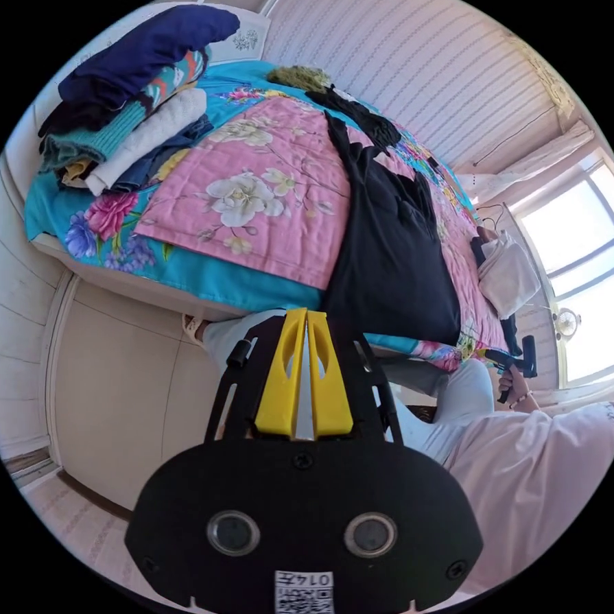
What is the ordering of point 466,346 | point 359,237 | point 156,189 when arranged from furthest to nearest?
point 466,346 > point 359,237 > point 156,189

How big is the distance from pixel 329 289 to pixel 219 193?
0.315 metres

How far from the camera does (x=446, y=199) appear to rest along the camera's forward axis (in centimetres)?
103.0

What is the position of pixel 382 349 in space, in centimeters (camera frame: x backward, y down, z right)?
(-57.5, 13.4, 23.9)

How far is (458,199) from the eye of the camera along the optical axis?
1303 millimetres

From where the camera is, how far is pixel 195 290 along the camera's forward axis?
36.5 centimetres

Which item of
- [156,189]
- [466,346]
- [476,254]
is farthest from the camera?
[476,254]

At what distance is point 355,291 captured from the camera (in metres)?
0.436

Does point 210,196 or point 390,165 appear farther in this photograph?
point 390,165

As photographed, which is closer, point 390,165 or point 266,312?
point 266,312

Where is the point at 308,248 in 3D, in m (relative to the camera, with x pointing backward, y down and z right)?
(-0.402, -0.125, 0.003)

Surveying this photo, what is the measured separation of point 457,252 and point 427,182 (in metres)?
0.480

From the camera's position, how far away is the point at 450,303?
22.91 inches

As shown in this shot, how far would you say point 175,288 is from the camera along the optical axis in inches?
14.19

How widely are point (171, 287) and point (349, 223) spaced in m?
0.446

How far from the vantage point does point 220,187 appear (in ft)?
1.129

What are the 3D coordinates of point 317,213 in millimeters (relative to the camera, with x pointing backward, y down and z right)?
(-433, -226, 26)

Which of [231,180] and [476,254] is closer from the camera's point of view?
[231,180]

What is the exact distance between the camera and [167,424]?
0.692 meters

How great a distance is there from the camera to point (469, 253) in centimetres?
88.1

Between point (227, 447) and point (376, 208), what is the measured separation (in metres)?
0.639

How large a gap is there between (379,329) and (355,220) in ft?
0.959

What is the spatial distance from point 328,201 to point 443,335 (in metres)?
0.572
